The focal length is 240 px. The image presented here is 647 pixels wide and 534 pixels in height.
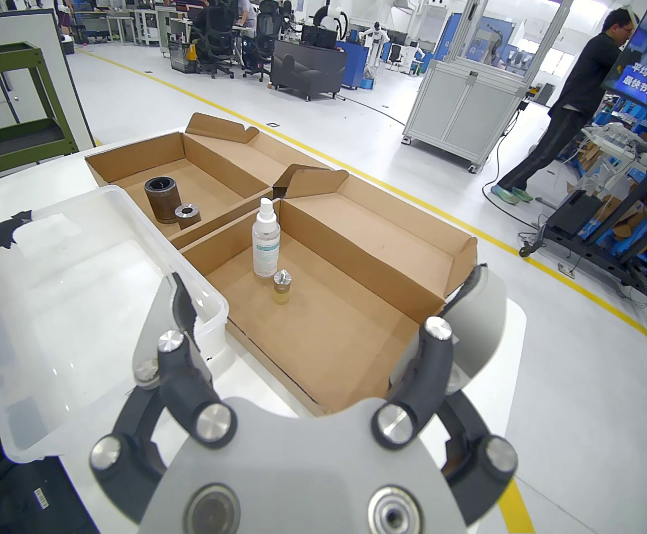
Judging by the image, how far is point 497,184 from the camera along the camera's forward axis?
82.60 inches

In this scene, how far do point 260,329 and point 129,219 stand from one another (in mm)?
279

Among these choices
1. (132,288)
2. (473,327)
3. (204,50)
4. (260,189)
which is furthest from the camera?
(204,50)

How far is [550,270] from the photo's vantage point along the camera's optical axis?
149.7 cm

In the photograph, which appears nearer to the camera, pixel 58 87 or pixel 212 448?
pixel 212 448

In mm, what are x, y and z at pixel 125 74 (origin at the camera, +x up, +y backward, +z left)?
(2451, -3025, 2521)

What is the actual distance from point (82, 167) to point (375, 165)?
200.8 cm

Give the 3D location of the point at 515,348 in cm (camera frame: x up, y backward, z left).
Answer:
(-14.8, -37.1, -32.7)

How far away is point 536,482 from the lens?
0.724 m

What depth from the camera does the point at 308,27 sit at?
9.162 ft

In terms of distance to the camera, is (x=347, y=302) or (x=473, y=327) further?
(x=347, y=302)

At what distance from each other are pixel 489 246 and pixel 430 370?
1.883 meters

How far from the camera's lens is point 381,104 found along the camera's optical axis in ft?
11.841

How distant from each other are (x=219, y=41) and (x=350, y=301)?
15.205ft

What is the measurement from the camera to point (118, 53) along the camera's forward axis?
3874 mm

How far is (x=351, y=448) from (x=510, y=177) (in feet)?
8.830

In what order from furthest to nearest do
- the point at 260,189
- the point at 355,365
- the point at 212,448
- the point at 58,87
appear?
1. the point at 58,87
2. the point at 260,189
3. the point at 355,365
4. the point at 212,448

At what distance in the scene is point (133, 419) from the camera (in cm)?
7.1

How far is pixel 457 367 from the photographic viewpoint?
8.5cm

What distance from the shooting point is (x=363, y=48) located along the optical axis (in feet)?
11.357

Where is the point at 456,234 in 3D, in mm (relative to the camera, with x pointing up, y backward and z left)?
(48, -500, -299)

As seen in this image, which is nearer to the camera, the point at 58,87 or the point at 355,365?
the point at 355,365

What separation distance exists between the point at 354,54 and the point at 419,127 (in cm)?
217.3
